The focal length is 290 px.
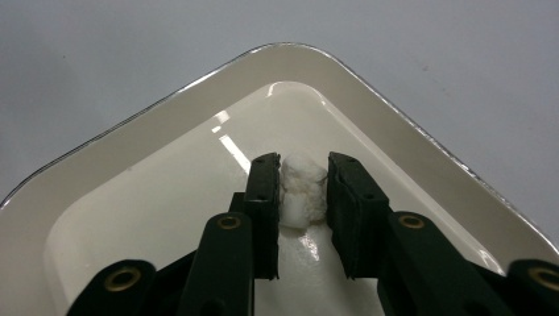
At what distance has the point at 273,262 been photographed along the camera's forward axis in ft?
0.254

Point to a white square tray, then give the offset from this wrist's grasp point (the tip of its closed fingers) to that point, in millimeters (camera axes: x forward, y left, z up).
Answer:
[164, 107], offset (6, 56, 30)

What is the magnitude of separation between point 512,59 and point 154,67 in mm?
185

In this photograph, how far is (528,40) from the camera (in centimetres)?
15.1

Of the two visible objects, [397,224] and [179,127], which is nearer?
[397,224]

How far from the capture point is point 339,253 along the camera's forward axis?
95 millimetres

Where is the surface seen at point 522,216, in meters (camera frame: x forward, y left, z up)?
(0.090, -0.078, -0.018)

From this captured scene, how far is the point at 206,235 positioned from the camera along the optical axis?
0.063 meters

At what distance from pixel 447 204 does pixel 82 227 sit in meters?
0.141

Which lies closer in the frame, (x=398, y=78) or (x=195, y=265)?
(x=195, y=265)

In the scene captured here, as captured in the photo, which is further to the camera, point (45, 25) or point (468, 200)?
point (45, 25)

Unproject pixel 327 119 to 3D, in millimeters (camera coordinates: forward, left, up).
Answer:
(130, -22, 18)

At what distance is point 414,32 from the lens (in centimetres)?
15.7

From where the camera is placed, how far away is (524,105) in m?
0.132

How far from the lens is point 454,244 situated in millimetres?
103

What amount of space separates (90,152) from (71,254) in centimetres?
3.9

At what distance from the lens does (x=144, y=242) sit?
0.355ft

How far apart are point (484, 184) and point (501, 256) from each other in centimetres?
2.5
